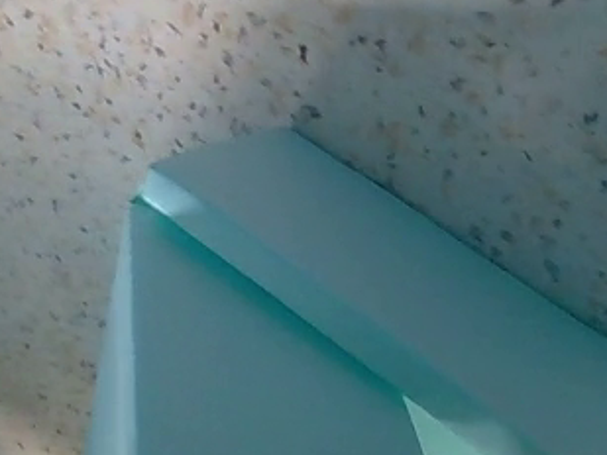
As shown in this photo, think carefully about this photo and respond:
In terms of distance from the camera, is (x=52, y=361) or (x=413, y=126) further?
(x=52, y=361)

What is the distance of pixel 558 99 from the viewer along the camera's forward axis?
126 millimetres

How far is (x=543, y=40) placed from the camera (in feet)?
0.407

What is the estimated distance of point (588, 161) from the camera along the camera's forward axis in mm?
126

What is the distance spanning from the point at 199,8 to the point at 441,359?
9.4 cm

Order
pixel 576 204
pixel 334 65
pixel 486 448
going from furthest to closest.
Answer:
1. pixel 334 65
2. pixel 576 204
3. pixel 486 448

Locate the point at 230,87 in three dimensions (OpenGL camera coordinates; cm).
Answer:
(-1.6, 3.0, -16.7)

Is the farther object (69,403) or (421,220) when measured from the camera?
(69,403)

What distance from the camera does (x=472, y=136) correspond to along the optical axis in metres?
0.137

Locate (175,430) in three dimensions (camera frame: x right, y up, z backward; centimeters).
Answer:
(-1.7, -2.7, -10.0)

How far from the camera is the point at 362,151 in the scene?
0.152m

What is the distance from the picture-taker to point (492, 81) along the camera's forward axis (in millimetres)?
132

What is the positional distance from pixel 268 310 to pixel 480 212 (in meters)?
0.045

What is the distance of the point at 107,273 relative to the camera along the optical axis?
0.219 metres

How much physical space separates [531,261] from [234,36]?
2.99 inches

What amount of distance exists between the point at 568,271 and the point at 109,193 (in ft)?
0.402

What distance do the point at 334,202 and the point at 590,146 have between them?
4.5 cm

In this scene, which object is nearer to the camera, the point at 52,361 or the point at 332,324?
the point at 332,324

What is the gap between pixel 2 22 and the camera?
0.685 feet

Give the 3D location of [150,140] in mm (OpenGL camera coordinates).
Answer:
(-37, 21, -189)

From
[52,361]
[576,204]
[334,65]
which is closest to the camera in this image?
[576,204]

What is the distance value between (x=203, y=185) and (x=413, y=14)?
0.047 m

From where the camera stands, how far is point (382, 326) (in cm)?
11.6
